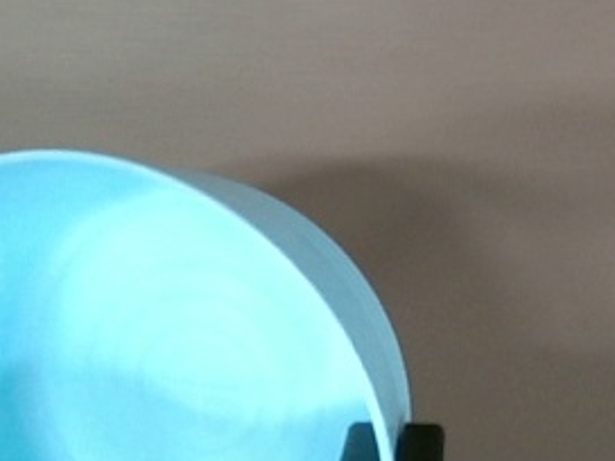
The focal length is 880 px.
yellow-brown fruit visible: no
depth at the point at column 254, row 258: 7.4 inches
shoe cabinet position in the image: no shoe cabinet visible
pixel of the blue bowl: column 71, row 383
